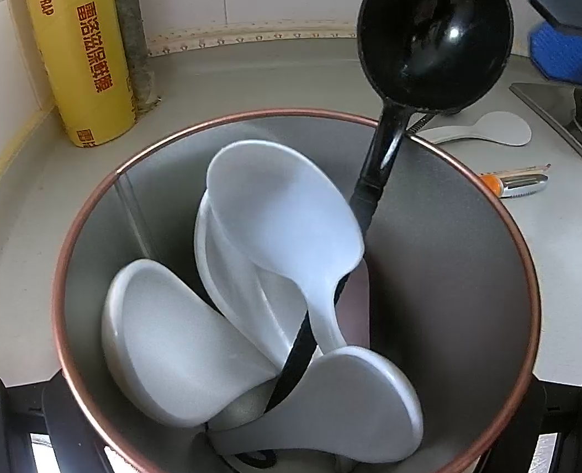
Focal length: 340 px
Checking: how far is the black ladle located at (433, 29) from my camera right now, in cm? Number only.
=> 6.9
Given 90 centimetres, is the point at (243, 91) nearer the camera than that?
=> yep
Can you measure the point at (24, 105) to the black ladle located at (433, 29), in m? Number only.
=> 0.364
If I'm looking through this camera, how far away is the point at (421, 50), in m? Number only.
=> 0.071
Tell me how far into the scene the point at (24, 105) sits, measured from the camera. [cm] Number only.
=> 24.7
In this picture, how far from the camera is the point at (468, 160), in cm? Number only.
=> 30.0
